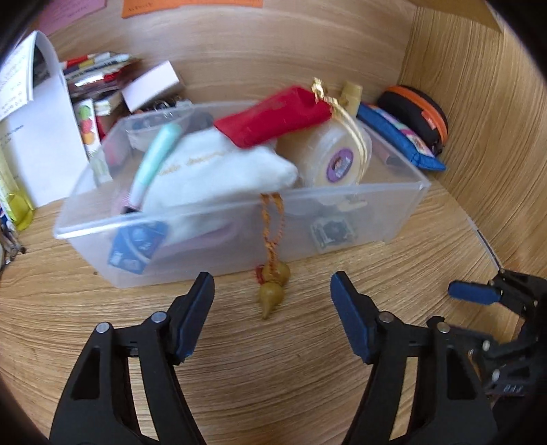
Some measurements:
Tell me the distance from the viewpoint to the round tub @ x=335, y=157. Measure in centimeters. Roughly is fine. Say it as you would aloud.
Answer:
thirteen centimetres
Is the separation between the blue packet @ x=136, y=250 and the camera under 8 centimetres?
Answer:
no
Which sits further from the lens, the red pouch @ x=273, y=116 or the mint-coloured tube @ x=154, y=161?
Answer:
the mint-coloured tube
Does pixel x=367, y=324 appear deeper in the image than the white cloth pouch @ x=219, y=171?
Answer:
no
